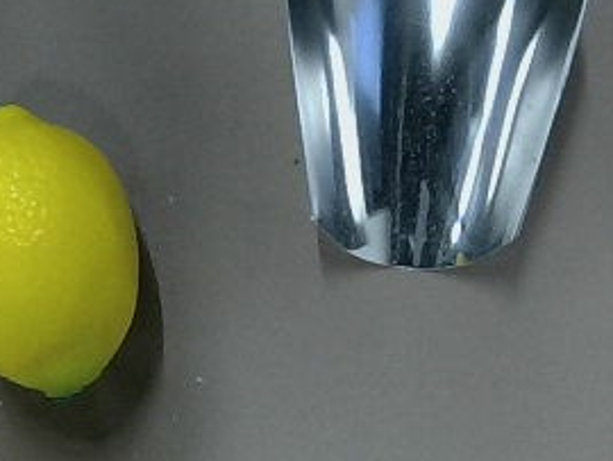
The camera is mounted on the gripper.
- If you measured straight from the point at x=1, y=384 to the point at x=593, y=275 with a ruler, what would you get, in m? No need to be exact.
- 0.21 m
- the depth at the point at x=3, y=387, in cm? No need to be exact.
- 38 cm
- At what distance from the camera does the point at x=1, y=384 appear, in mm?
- 379 mm
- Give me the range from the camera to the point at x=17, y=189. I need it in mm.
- 320 mm
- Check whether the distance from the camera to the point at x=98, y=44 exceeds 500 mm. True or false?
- false
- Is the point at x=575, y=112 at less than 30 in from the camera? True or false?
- true
